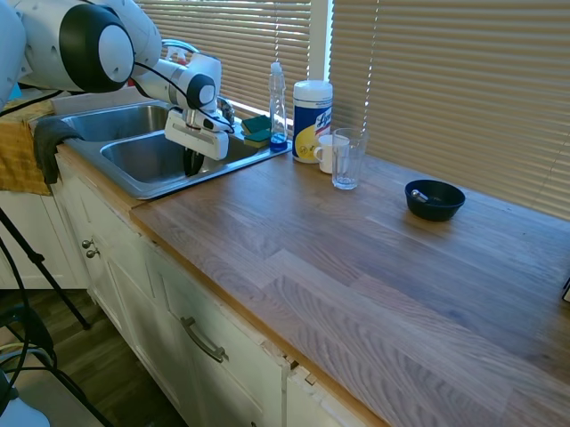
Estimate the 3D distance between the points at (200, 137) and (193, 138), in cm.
2.4
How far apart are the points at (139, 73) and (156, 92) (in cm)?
20.3
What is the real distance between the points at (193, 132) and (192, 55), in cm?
19.7
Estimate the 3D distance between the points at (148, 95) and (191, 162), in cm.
22.1
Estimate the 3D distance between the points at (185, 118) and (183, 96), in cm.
12.8
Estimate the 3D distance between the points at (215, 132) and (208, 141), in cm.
4.0
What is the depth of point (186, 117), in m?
0.922
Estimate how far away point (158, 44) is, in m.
0.604
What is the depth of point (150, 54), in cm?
59.4
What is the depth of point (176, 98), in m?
0.810
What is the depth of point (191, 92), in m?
0.797
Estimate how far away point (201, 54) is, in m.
0.850
